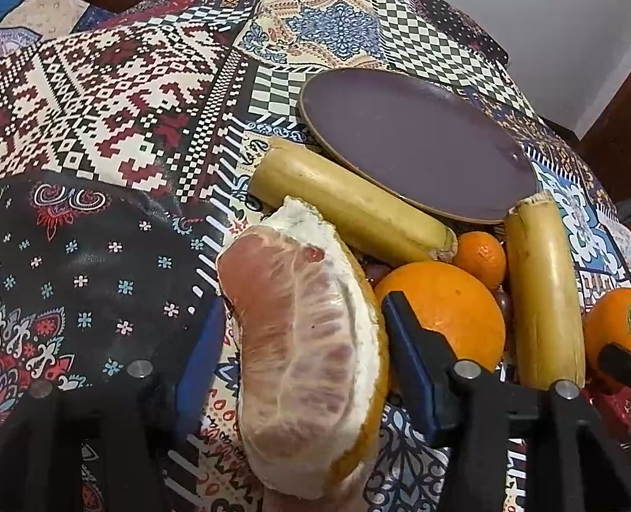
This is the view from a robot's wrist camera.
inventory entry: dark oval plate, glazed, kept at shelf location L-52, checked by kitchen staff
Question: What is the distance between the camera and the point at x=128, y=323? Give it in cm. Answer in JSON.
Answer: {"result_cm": 11.9}

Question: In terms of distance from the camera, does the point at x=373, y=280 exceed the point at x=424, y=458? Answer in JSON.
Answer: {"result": true}

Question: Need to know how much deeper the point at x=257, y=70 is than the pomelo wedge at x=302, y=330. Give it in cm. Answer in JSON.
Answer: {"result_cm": 16.1}

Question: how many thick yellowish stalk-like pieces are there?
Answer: two of them

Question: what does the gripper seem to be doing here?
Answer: picking up a piece of fruit

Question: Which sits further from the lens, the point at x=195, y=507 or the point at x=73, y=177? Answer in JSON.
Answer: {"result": "point at x=73, y=177"}

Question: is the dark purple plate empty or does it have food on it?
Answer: the plate is empty.

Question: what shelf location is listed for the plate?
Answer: the plate is listed at shelf location L-52.

